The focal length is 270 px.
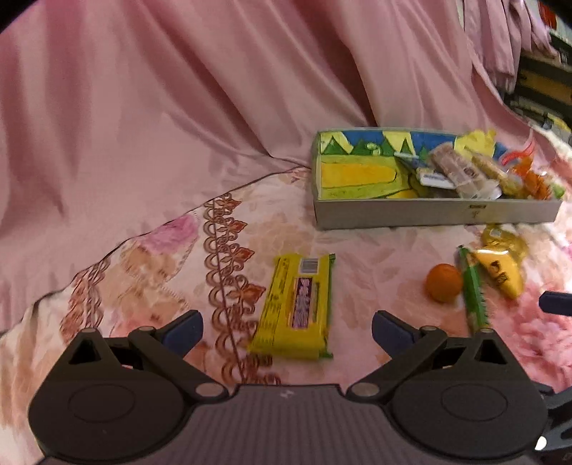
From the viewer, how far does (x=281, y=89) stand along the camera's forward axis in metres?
0.38

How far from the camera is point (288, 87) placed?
1.260 ft

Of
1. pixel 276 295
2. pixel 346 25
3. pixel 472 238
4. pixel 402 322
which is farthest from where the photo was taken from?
pixel 346 25

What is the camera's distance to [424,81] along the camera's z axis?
382 millimetres

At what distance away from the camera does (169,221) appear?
311mm

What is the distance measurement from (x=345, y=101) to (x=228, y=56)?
8.68 inches

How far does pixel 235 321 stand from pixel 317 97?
1.294 feet

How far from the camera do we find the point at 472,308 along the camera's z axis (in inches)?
6.98

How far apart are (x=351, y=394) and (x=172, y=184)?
1.318ft

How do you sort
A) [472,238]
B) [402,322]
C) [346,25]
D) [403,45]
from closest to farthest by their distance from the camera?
[402,322] < [472,238] < [346,25] < [403,45]

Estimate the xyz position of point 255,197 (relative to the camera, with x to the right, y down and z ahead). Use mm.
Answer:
(-42, -67, 341)

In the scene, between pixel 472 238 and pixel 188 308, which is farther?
pixel 472 238

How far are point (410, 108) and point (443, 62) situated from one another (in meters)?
0.14

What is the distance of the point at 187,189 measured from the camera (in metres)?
0.37

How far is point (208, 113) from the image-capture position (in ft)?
1.28

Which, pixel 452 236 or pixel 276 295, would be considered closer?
pixel 276 295

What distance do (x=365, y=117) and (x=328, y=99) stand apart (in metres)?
0.08

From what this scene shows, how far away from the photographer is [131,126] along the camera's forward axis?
0.35 meters

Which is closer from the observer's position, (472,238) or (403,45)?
(472,238)

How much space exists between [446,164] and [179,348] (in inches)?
13.69

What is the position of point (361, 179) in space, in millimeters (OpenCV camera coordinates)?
(103, -97, 353)

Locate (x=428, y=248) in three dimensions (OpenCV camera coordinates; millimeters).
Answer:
(143, 0, 242)

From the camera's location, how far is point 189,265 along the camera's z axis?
0.26m
